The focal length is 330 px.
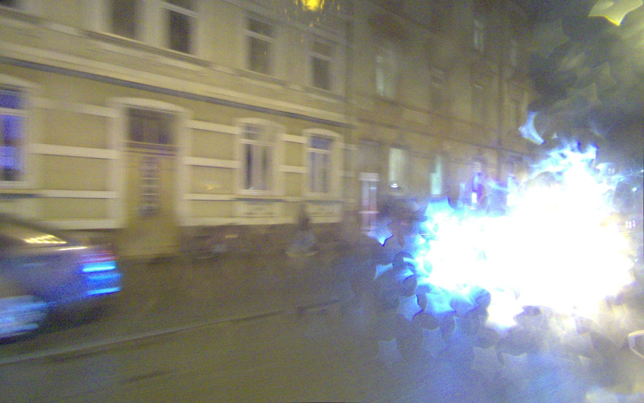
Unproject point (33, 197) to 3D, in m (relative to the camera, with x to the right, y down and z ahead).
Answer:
(-6.31, -0.13, 7.16)

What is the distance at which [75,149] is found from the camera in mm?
7546

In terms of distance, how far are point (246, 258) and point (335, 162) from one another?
4.73 m

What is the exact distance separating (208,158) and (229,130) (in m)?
1.02

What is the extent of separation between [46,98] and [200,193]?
3812mm

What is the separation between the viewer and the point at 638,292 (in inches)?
232

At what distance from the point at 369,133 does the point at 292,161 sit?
3676 mm

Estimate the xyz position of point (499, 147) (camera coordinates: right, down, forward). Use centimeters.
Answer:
(970, -297, 1827)

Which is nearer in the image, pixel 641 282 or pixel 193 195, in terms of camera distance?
pixel 641 282

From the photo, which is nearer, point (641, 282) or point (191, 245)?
point (641, 282)

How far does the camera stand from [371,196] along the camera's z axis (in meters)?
13.4

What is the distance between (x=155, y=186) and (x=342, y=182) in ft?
20.2

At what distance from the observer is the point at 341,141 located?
39.5 ft

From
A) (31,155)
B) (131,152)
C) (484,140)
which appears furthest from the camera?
(484,140)

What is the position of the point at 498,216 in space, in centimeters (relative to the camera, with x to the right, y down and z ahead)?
(350, 24, 663)

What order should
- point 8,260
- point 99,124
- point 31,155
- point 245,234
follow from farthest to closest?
point 245,234 > point 99,124 > point 31,155 > point 8,260

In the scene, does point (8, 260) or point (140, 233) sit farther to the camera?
point (140, 233)

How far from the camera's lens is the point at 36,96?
7191 mm

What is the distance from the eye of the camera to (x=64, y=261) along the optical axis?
160 inches

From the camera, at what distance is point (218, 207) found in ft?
31.2

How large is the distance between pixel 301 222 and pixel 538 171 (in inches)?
2841

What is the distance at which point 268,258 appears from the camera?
1008cm

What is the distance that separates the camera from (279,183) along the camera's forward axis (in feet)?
34.7
